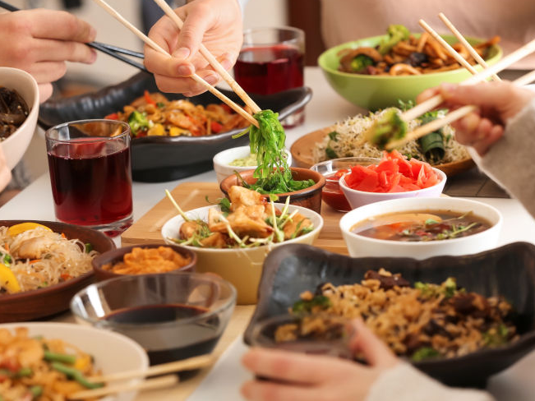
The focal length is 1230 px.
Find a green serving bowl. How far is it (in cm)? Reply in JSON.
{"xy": [388, 85], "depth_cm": 153.6}
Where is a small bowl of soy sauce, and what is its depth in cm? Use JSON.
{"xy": [160, 311], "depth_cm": 94.7}
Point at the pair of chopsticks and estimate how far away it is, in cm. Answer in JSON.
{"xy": [474, 77], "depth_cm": 105.0}
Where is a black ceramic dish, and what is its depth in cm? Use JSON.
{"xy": [468, 274], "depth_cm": 98.0}
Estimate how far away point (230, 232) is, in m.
1.046
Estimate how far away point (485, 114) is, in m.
0.978
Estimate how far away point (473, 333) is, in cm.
89.2
